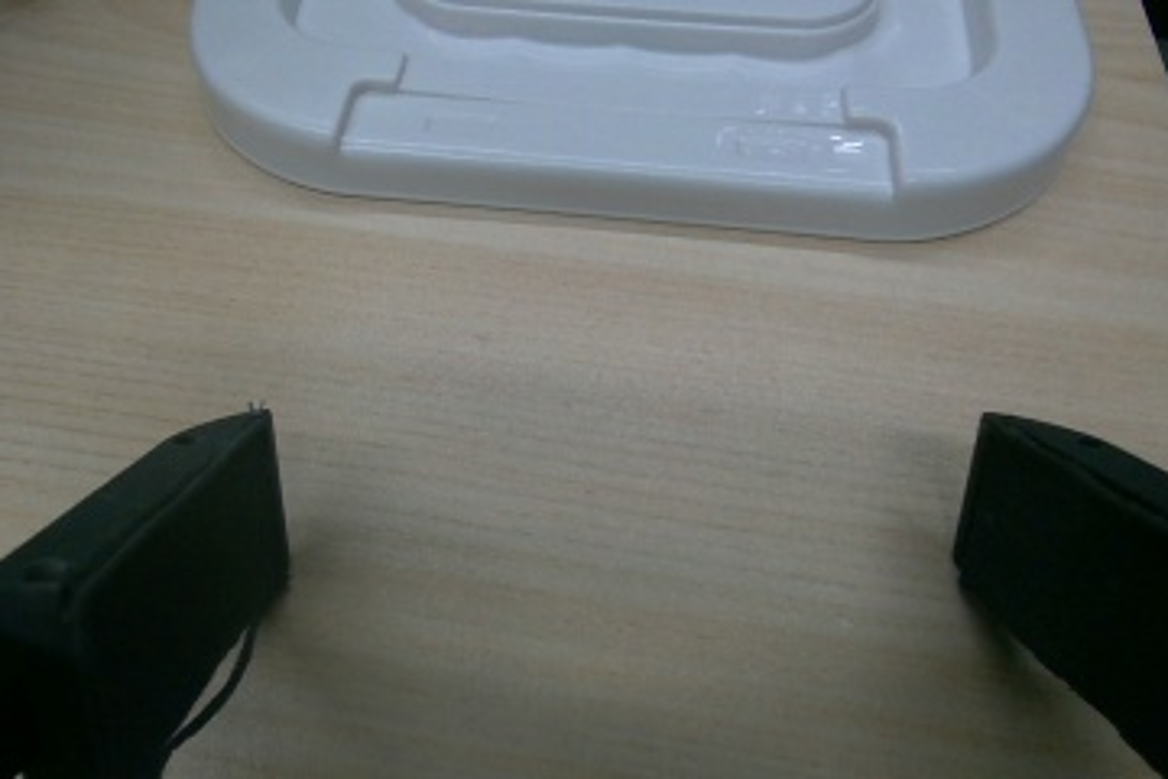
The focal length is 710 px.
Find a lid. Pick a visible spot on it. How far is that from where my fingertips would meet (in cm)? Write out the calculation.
Where the fingertips would meet: pixel (609, 430), depth ~ 11.2 cm
Lid: pixel (647, 98), depth ~ 13.0 cm
Ahead = object depth - fingertip depth = 13.0 - 11.2 = 1.8 cm
Right of the fingertips ~ 0.8 cm
Down from the fingertips ~ -6.0 cm
Distance = sqrt(ahead**2 + right**2 + down**2) = sqrt(1.8**2 + 0.8**2 + (-6.0)**2) = 6.3 cm
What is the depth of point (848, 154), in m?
0.119
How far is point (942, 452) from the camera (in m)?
0.105
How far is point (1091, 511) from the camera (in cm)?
6.6
